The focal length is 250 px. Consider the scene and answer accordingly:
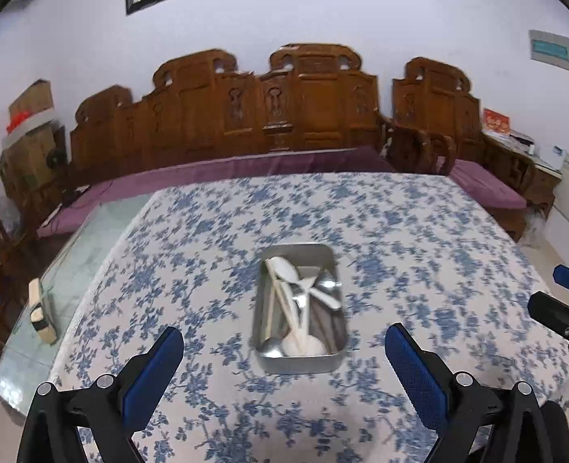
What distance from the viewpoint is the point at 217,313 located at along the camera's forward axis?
0.38 meters

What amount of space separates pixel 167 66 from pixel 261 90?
2.014ft

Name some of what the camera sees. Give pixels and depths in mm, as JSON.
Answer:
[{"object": "rectangular metal tin", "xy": [299, 365], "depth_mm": 277}, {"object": "floral tablecloth", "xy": [408, 245], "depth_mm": 497}]

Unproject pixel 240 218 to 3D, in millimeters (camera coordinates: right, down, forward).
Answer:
(-109, -33, 612)

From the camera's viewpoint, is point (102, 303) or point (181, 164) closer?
point (102, 303)

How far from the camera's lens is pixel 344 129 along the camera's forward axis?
1.33 m

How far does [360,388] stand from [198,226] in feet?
1.65

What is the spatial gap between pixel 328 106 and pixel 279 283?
122.1 centimetres

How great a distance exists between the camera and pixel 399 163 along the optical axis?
108.1 centimetres

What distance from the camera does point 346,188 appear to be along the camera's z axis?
2.339ft

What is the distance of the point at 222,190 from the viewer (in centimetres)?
74.8

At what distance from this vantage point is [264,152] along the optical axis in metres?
1.38

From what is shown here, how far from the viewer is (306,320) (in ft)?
1.14

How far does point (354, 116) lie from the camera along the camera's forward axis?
130.8cm

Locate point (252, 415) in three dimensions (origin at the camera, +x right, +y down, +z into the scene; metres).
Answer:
(-0.040, 0.225, 0.247)

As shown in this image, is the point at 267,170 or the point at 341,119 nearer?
the point at 267,170

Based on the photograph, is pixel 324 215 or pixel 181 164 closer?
pixel 324 215

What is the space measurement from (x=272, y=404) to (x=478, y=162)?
73.38 inches
